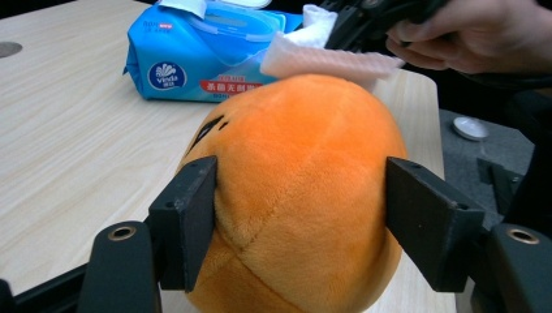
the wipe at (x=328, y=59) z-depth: 12.8 cm.
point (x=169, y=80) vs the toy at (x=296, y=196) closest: The toy at (x=296, y=196).
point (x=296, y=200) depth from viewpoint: 9.4 cm.
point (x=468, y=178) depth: 116.0 cm.
